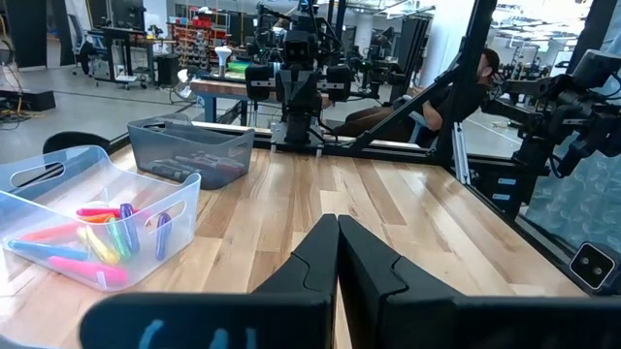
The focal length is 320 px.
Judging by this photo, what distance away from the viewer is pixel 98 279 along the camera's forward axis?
0.959ft

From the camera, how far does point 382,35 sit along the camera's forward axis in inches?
118.37

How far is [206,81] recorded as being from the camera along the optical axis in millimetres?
1574

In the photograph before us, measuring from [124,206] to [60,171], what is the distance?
100 millimetres

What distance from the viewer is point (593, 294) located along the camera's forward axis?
36.7cm

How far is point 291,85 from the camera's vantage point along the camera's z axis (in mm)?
547

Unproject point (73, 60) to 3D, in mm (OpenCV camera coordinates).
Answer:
(-3041, -1486, 3950)

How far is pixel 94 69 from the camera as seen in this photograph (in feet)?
13.457

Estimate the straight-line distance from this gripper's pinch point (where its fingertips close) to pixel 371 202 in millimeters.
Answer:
442

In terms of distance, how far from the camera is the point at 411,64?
2.462m

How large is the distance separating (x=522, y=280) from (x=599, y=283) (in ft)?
0.252

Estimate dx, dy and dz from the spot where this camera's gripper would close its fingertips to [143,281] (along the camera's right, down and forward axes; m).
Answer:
(-0.180, 0.085, 0.203)

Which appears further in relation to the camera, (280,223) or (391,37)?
(391,37)

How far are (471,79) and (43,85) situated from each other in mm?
4700

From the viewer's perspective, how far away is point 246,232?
413 mm

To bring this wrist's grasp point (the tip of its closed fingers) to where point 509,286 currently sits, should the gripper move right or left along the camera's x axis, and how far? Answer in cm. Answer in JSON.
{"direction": "right", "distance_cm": 22.6}

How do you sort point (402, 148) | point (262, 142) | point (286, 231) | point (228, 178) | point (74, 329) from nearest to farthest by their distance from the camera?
point (74, 329), point (286, 231), point (228, 178), point (262, 142), point (402, 148)

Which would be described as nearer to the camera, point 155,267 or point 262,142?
point 155,267

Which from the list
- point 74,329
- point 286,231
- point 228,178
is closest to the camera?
point 74,329

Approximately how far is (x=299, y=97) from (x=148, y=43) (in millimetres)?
4271

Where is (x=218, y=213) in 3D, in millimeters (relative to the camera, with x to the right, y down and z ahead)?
(-133, 51, 446)

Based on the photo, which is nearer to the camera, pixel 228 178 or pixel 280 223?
pixel 280 223

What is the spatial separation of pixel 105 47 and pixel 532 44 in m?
4.941

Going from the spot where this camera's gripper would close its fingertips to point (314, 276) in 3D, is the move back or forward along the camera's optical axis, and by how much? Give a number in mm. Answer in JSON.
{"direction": "back", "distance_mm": 46}

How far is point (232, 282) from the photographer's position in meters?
0.325

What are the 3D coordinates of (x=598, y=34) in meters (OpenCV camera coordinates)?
(0.588, -0.295, 0.643)

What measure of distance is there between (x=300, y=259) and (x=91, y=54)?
16.912 ft
